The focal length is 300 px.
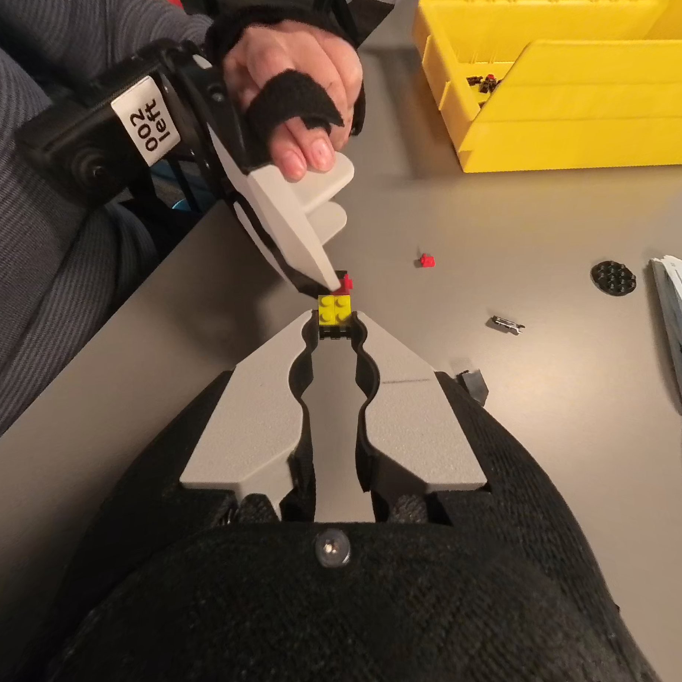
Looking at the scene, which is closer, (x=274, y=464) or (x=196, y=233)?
(x=274, y=464)

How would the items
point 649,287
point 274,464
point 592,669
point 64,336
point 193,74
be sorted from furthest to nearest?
1. point 649,287
2. point 64,336
3. point 193,74
4. point 274,464
5. point 592,669

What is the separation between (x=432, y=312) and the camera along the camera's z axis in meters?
0.228

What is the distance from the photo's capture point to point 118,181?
183mm

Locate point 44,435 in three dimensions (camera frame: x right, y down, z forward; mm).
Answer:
(-180, 58, 179)

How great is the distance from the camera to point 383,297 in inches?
9.11

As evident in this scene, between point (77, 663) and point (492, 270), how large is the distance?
11.01 inches

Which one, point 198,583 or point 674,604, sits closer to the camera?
point 198,583

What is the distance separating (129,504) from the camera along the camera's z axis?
2.35 inches

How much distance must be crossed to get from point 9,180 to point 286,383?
0.765ft

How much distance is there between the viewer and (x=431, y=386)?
0.296ft

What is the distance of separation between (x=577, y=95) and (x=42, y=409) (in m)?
0.432

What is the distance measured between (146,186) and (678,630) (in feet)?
2.569

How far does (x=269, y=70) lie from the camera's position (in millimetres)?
146

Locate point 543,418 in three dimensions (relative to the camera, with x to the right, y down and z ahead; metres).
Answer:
(0.135, 0.052, 0.201)

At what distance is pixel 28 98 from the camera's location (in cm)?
19.5

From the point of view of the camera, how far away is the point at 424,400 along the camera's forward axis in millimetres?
85

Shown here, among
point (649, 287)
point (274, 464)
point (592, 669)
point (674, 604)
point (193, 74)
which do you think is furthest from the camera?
point (649, 287)

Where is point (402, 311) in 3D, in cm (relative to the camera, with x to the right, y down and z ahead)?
(4.7, -2.2, 22.7)

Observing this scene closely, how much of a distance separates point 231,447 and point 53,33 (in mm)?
384

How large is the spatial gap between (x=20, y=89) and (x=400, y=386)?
12.03 inches

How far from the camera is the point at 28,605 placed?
14.8 cm

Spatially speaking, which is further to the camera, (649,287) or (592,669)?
(649,287)
